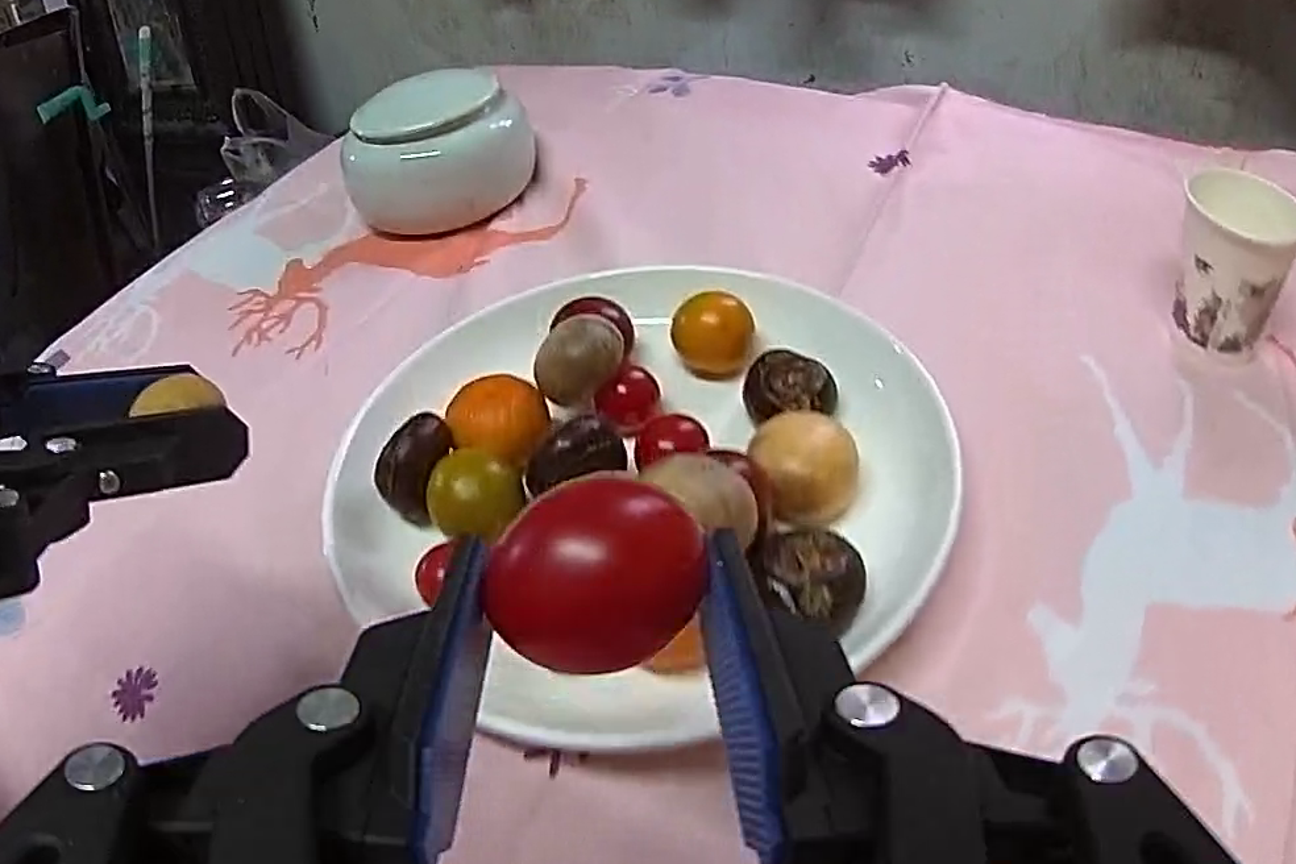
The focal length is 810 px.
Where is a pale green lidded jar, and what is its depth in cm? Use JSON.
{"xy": [437, 157], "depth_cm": 50.7}
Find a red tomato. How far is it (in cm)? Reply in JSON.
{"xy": [595, 574], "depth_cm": 10.5}
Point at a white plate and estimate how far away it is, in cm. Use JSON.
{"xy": [902, 387], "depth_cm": 32.8}
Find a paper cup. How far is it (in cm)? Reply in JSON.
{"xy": [1241, 265], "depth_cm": 28.9}
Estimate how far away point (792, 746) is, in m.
0.07
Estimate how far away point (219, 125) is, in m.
1.39
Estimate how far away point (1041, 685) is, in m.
0.24
